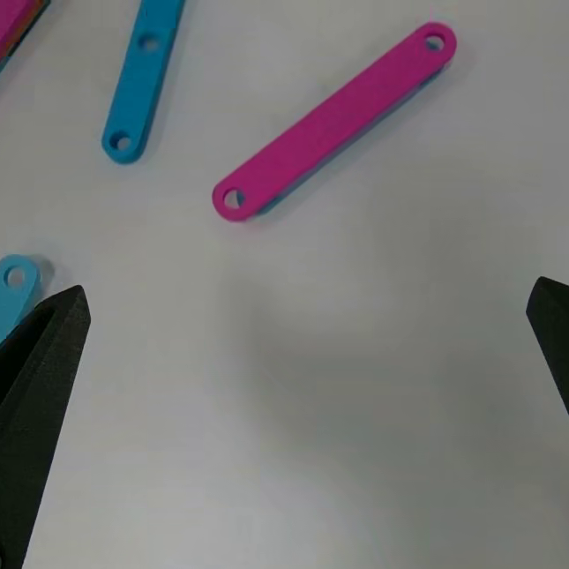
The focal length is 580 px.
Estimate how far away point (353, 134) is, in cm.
24.5
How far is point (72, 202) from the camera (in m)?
0.262
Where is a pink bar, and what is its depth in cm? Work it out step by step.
Location: (411, 63)
Edges: (321, 103), (349, 140)
Size in the image = √((349 - 321)² + (140 - 103)²) = 46 px
True size ≈ 2.1 cm
Depth = focal length × true size / size in the image = 580 × 2.1 / 46 = 26.5 cm
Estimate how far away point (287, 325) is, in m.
0.246
